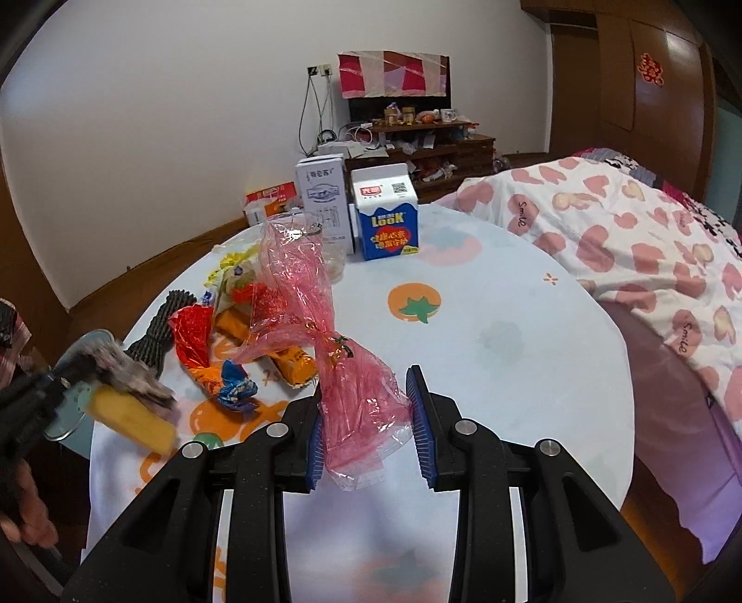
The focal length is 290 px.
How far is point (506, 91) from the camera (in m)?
2.197
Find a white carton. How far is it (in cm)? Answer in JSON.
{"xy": [322, 204], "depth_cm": 33.1}
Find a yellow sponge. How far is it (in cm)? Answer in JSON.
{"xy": [135, 418], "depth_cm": 14.6}
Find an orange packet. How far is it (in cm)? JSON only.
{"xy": [287, 361], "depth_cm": 22.3}
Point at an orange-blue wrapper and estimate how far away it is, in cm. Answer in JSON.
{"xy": [227, 380], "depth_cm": 20.8}
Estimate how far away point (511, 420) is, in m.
0.182
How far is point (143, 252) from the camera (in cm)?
163.0
